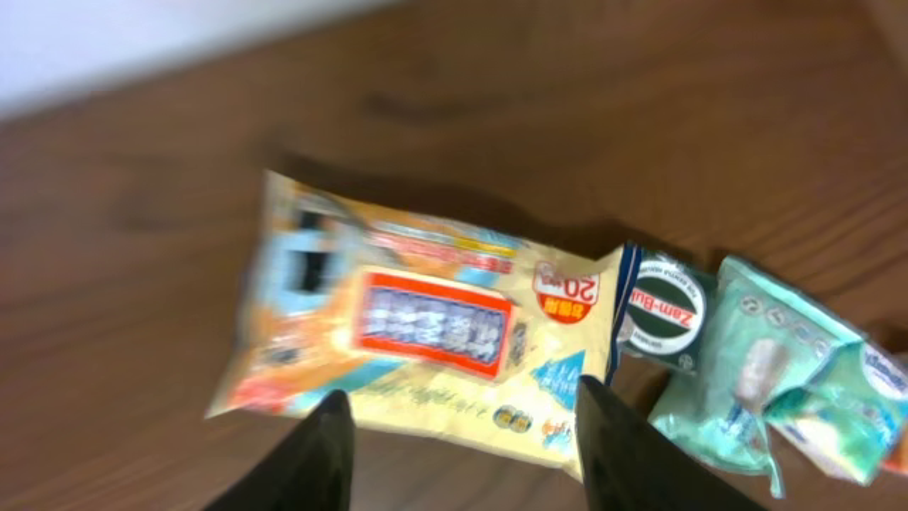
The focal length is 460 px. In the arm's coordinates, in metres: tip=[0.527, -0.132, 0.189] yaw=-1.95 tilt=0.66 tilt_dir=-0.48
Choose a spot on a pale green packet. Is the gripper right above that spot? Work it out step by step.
Pale green packet: pixel (837, 416)
Spot straight below the gripper: (426, 384)
Error right in the picture ≈ 0.240 m
Error up in the picture ≈ -0.017 m
Picture right, in the arm's axes = (cos(yaw), sin(yaw)) = (cos(-1.95), sin(-1.95)) = (-0.370, -0.929)
Picture up, in the arm's axes = (-sin(yaw), cos(yaw)) = (0.929, -0.370)
Move = error right · picture right + error up · picture up = 0.240 · (-0.370, -0.929) + (-0.017) · (0.929, -0.370) = (-0.105, -0.217) m
New position = tip + move = (0.527, -0.132) + (-0.105, -0.217) = (0.422, -0.349) m
Distance to move = √((-0.105)² + (-0.217)²) = 0.241 m
Lined up (within 0.02 m)? 0.241 ≥ 0.02, so no
